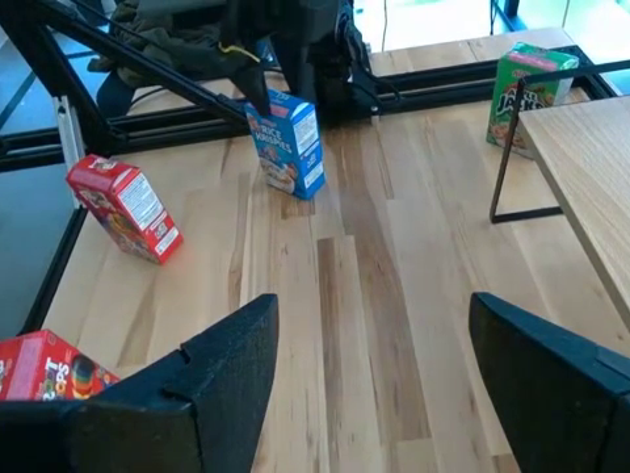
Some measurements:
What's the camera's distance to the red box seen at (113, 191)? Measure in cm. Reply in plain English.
The camera is separated from the red box seen at (113, 191) by 42.1 centimetres.
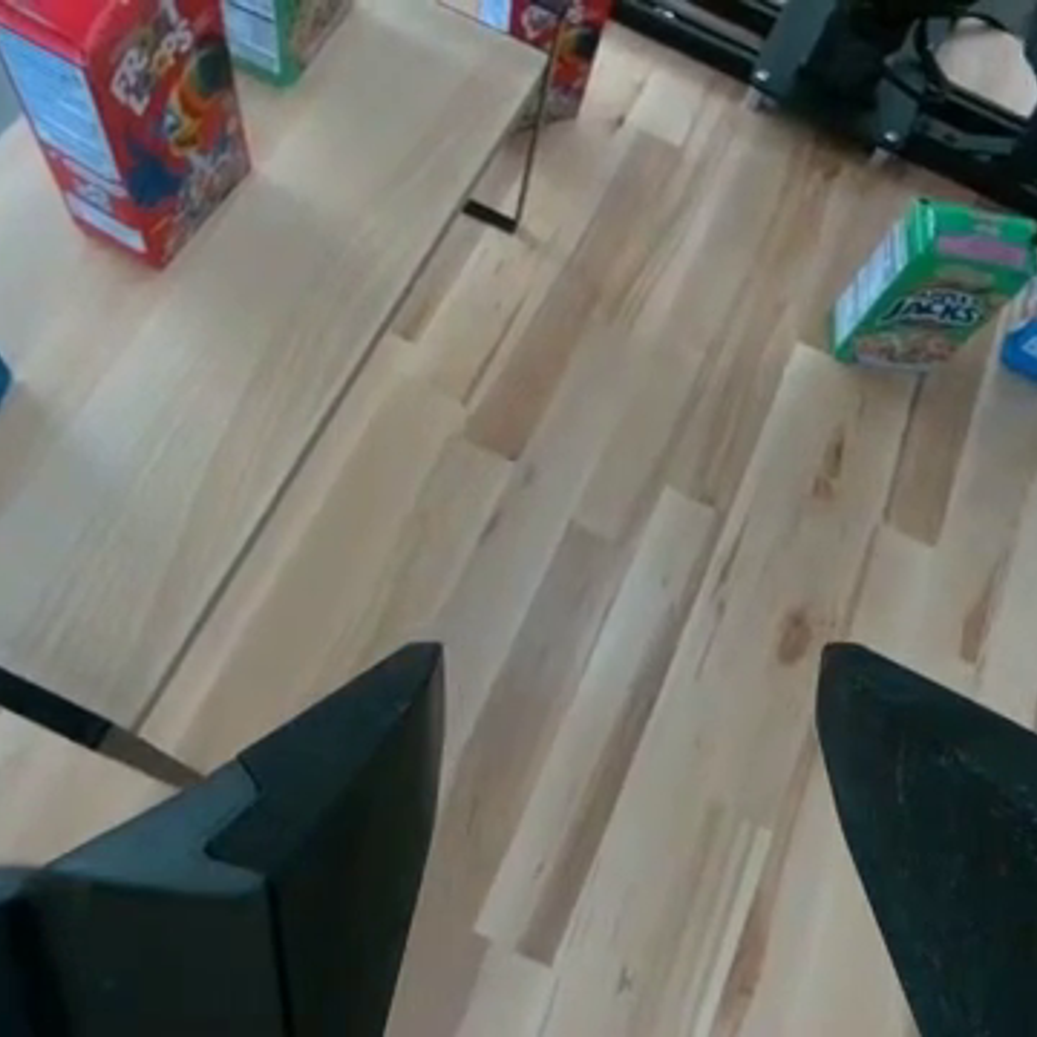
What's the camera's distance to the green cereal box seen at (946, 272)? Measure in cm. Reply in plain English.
The camera is separated from the green cereal box seen at (946, 272) by 54.8 centimetres.
